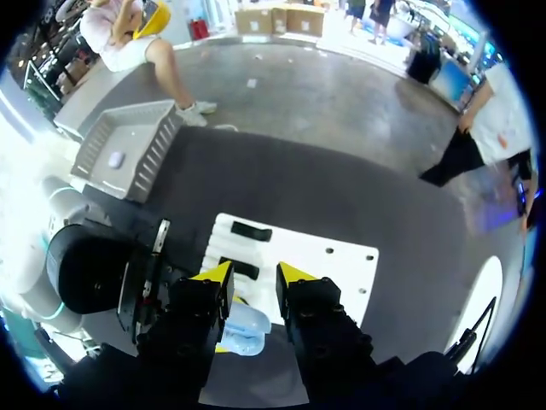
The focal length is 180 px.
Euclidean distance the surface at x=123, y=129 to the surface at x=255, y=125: 102 centimeters
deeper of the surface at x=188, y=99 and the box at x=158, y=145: the surface at x=188, y=99
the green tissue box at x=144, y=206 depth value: not visible
